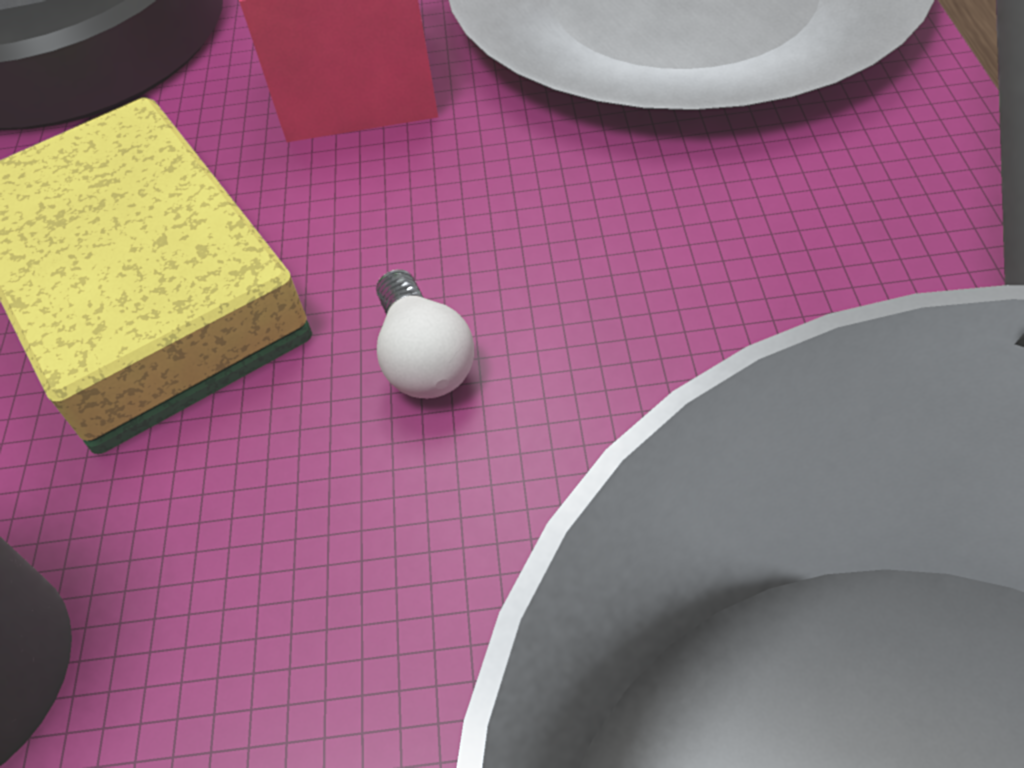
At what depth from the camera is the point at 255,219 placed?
1.052 feet

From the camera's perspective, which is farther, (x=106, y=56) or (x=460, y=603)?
(x=106, y=56)

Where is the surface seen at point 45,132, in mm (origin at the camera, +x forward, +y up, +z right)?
(359, 94, -175)

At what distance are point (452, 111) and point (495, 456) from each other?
150 millimetres

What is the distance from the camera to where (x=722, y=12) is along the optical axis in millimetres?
363

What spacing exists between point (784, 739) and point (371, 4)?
0.245m

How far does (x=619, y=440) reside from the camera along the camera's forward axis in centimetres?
14.3

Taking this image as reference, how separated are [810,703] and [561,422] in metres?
0.095

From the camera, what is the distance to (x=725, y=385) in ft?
0.490

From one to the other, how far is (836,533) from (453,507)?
0.094m

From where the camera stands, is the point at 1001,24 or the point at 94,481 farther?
the point at 94,481

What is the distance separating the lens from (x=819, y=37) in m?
0.341

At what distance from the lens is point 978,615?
0.706 ft

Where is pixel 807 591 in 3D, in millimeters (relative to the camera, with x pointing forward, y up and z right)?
(222, -48, 68)

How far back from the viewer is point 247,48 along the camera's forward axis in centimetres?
38.2

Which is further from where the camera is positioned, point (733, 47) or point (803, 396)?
point (733, 47)

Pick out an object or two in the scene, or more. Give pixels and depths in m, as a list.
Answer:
- sponge (135, 275): 0.269 m

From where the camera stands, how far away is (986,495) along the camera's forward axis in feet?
0.642
